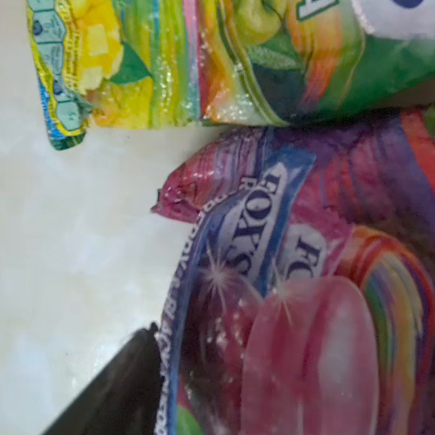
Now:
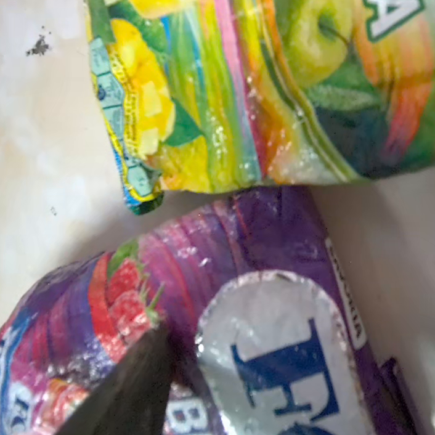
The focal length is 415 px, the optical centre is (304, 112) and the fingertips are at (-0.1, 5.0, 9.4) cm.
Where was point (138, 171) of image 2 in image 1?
[70, 106]
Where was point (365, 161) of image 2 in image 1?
[285, 109]
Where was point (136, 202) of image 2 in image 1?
[61, 136]
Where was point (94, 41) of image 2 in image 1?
out of view
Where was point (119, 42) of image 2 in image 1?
out of view
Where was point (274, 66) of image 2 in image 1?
[224, 27]
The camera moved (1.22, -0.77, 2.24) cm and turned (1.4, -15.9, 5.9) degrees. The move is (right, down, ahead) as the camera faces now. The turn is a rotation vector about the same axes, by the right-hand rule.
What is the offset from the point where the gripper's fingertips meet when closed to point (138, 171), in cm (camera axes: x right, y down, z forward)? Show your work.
Match in image 1: (70, 106)
Lens distortion: small
Corrected for the turn = (70, 106) rotated by (-1.4, 15.9, -5.9) degrees = (205, 132)
Disparity in x = 205 - 138 = 67 px
Pixels from centre = 205 - 304 = -99 px
Depth = (focal length × move right - pixels from centre × move ahead) / disparity = (415 × 1.22 - (-99) × 2.24) / 67 = (506.3 - (-221.76)) / 67 = 728.06 / 67 = 10.9 cm
Right of the camera = (x - centre x) × depth / focal length = (138 - 304) × 10.9 / 415 = -4.4 cm
Down from the camera = (y - centre y) × depth / focal length = (171 - 112) × 10.9 / 415 = 1.5 cm
Offset = (right, down, depth) - fingertips = (-4.4, 1.5, 10.9) - (-0.1, 5.0, 9.4) = (-4.3, -3.5, 1.5) cm
Between the fingers? no
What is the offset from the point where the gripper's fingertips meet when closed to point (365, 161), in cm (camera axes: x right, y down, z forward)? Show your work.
Match in image 1: (285, 109)
Lens distortion: small, but non-square pixels can throw off triangulation
Depth ≈ 7.5 cm
Right of the camera = (x - centre x) × depth / focal length = (365 - 304) × 7.5 / 415 = 1.1 cm
Down from the camera = (y - centre y) × depth / focal length = (161 - 112) × 7.5 / 415 = 0.9 cm
Offset = (right, down, depth) - fingertips = (1.1, 0.9, 7.5) - (-0.1, 5.0, 9.4) = (1.2, -4.1, -1.9) cm
Between the fingers? no
